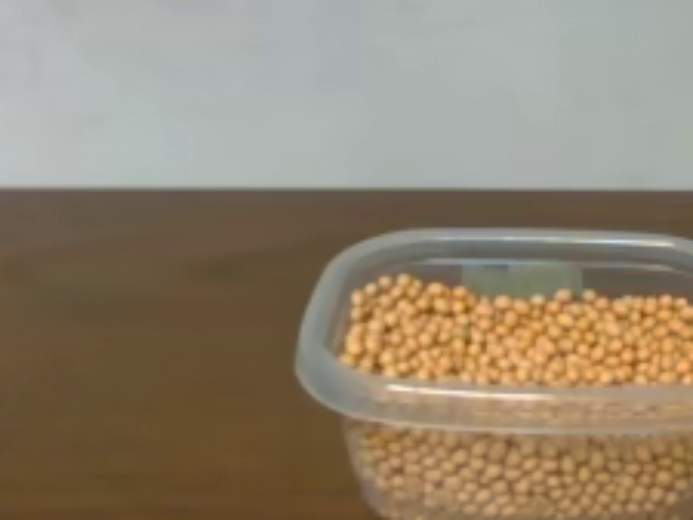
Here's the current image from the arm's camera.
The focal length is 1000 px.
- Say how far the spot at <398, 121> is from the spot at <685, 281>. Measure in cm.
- Straight line: 25.9 cm.
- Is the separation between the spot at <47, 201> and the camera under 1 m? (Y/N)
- Y
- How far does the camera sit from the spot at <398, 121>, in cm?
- The spot at <398, 121> sits about 59.4 cm away.
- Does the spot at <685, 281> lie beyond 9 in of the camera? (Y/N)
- Y
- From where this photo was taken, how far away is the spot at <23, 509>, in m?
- Roughly 0.379 m from the viewpoint.
